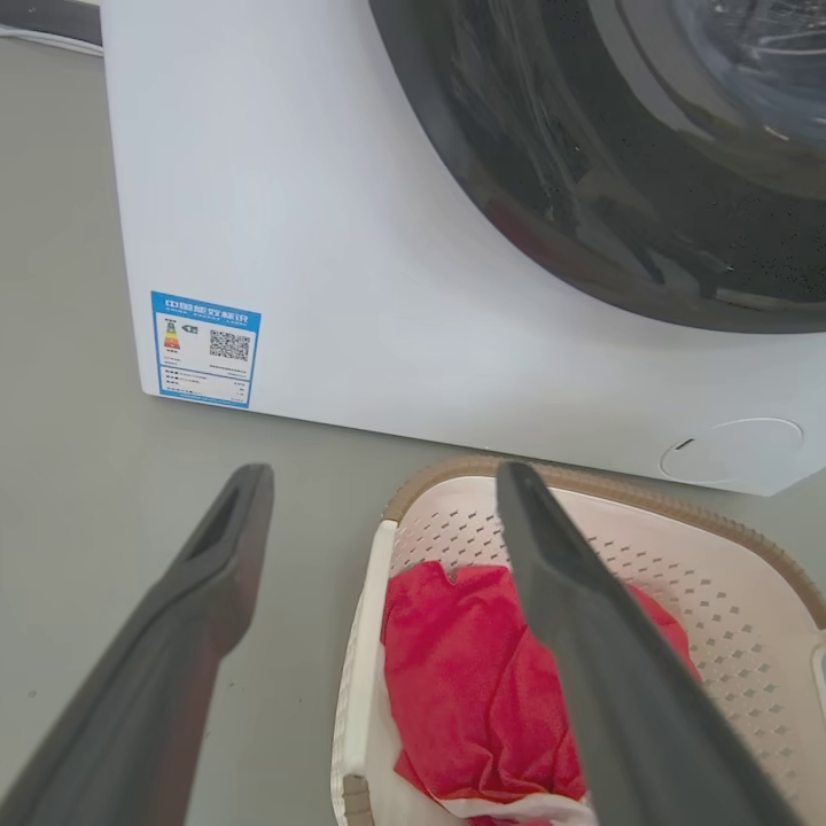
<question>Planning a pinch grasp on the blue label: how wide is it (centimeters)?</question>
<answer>7.2</answer>
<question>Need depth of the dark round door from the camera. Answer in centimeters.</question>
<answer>27.5</answer>
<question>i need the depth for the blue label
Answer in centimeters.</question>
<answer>42.1</answer>
